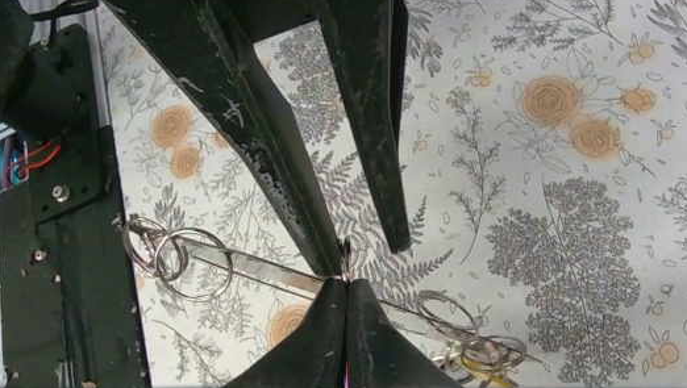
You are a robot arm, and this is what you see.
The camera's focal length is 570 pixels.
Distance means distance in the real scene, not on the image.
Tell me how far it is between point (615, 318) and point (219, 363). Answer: Estimated: 25.9 cm.
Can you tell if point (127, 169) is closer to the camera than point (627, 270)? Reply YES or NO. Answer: NO
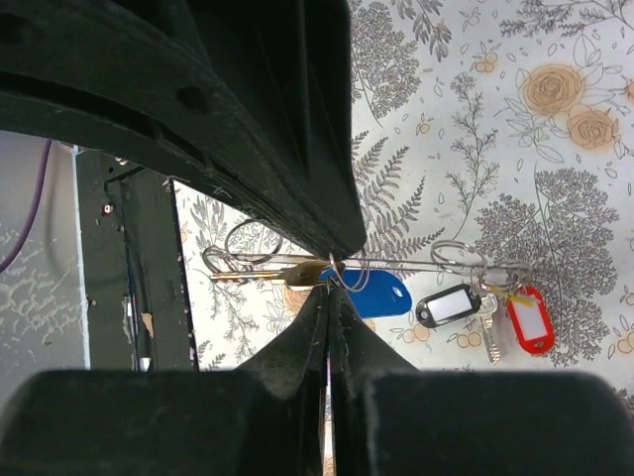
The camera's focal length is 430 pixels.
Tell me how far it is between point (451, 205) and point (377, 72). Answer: Estimated: 13.2 cm.
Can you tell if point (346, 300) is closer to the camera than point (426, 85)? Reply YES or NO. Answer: YES
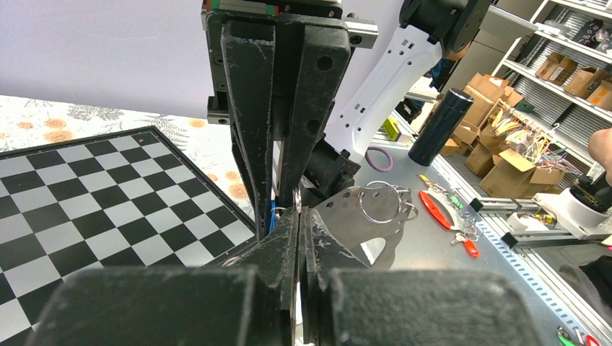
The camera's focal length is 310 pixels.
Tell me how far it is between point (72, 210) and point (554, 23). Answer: Estimated: 445.3 cm.
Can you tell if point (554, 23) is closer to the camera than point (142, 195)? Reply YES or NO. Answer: NO
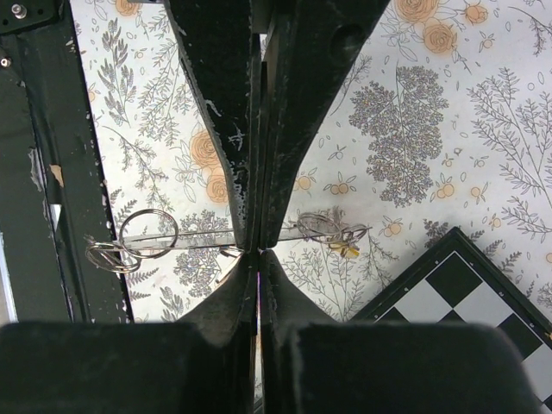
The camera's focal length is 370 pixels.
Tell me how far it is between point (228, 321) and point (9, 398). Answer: Estimated: 5.1 cm.
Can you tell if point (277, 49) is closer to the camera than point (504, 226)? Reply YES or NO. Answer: YES
